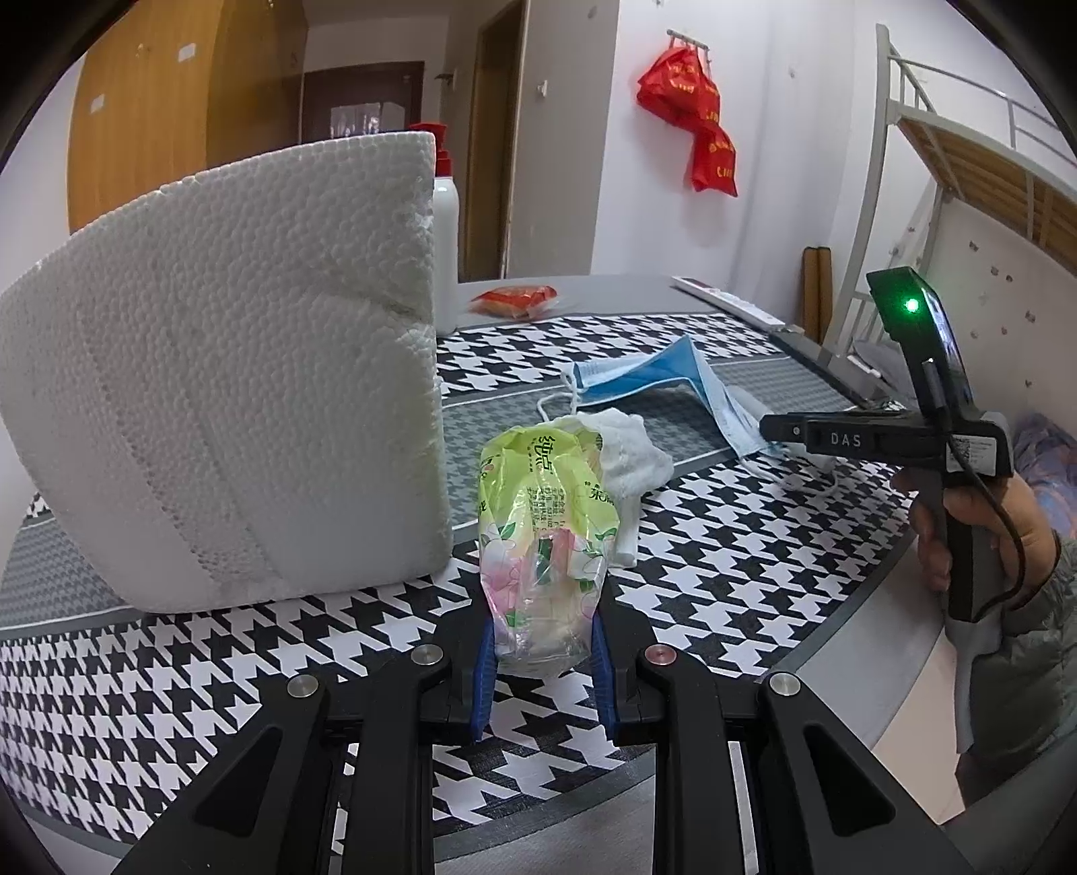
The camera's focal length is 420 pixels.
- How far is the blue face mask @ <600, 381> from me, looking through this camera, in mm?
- 292 mm
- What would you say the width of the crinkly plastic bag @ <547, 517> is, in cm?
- 3.4 cm
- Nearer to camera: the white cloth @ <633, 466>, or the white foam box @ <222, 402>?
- the white foam box
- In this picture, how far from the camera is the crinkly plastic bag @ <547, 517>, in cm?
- 11.0 cm
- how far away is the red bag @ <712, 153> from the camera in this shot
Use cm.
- 109.9 cm
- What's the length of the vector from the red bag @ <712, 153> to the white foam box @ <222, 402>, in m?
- 1.682 m
